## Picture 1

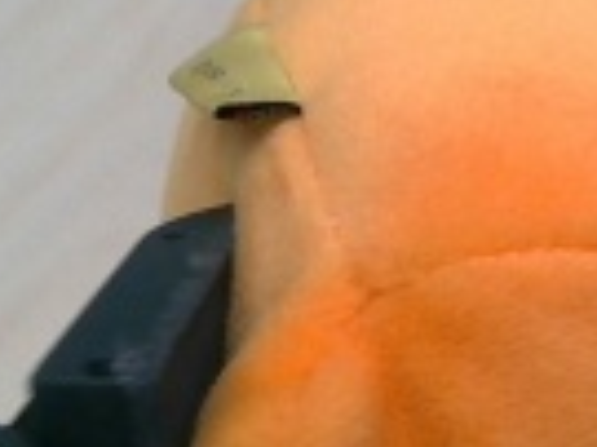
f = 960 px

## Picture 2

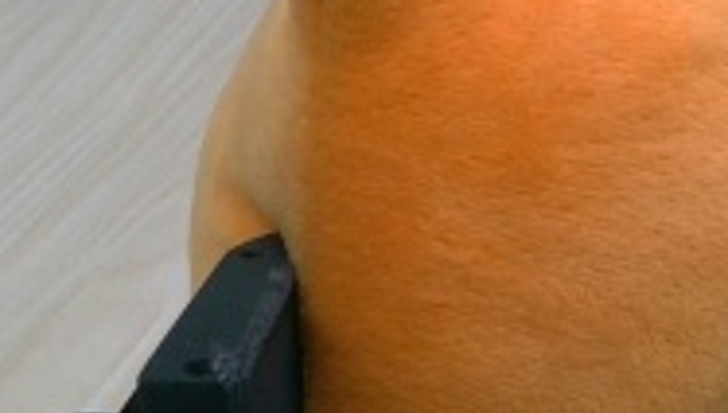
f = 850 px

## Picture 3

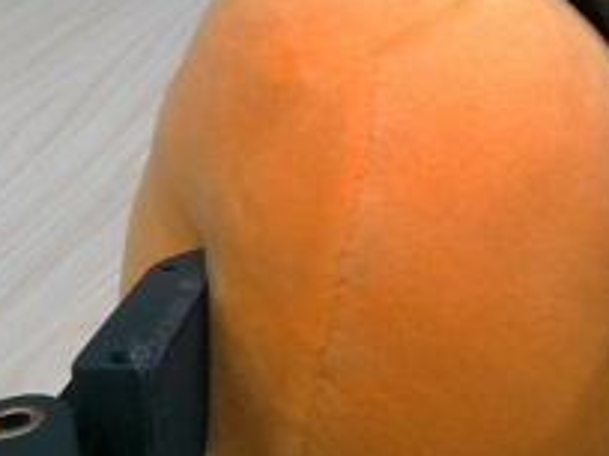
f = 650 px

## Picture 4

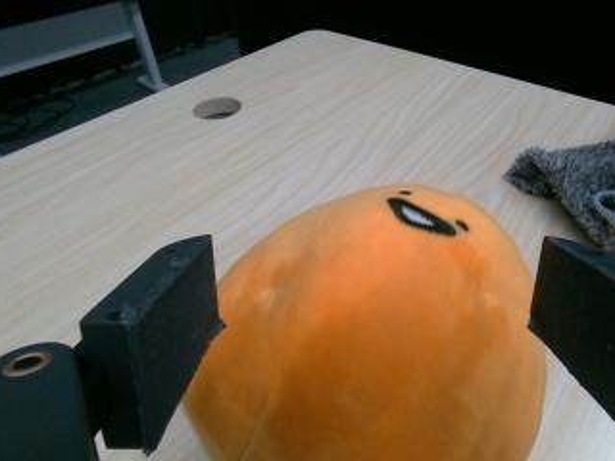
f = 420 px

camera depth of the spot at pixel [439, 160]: 34.9 centimeters.
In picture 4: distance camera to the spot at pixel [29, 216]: 33.3 centimeters.
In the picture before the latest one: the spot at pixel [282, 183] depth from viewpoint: 7.7 centimeters.
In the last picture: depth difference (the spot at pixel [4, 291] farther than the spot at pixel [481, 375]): 15.9 centimeters.
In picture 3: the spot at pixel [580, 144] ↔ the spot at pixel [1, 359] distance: 20.0 centimeters.
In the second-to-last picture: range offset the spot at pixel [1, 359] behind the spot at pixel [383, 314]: 14.5 centimeters.
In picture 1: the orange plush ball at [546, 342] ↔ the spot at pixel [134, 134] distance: 21.8 centimeters.
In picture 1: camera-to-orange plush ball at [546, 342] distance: 7.2 centimeters.
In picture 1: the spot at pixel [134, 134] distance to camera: 27.8 centimeters.
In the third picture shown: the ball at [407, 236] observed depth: 7.2 centimeters.
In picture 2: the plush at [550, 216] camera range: 8.0 centimeters.
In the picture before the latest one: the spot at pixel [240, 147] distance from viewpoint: 8.2 centimeters.
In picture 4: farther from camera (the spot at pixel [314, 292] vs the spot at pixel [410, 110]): The spot at pixel [410, 110].
